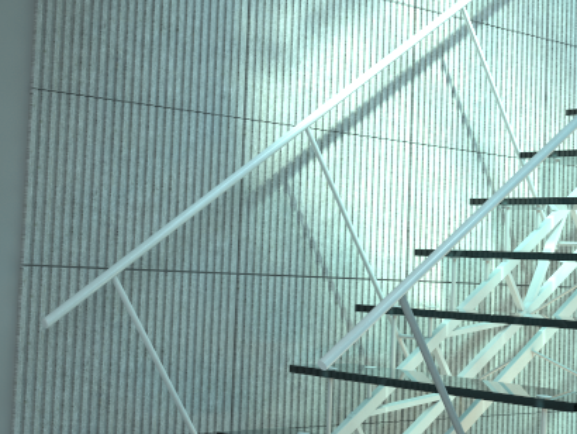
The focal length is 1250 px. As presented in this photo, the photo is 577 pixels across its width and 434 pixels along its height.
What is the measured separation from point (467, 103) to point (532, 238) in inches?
18.5

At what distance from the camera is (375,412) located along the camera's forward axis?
327cm

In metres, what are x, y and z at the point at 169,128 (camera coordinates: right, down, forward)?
(-0.30, -0.22, 3.08)

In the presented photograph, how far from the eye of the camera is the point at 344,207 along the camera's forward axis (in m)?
3.37

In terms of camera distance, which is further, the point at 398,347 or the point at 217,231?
the point at 398,347

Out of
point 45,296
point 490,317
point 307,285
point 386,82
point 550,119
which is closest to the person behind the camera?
point 45,296

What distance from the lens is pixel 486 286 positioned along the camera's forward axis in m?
3.59

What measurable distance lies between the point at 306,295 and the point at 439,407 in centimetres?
47

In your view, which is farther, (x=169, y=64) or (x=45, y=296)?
(x=169, y=64)

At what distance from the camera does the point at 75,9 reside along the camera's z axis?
2887 mm

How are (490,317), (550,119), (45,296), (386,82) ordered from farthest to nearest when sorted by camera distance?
1. (550,119)
2. (386,82)
3. (490,317)
4. (45,296)

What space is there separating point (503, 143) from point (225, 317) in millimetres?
1250

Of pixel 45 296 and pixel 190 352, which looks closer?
pixel 45 296

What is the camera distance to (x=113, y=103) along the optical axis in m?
2.97

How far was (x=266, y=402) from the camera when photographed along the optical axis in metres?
3.31

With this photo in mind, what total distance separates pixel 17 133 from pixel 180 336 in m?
0.67

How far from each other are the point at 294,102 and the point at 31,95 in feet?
2.75

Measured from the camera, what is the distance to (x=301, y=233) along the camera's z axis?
3398 mm

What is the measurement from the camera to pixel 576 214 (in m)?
3.90

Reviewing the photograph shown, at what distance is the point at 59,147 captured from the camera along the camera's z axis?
9.37 ft

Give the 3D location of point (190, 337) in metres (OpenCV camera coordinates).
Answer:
(-0.25, 0.30, 3.13)

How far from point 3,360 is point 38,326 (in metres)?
0.11

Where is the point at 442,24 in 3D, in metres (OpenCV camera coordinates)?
(0.46, -0.58, 3.82)
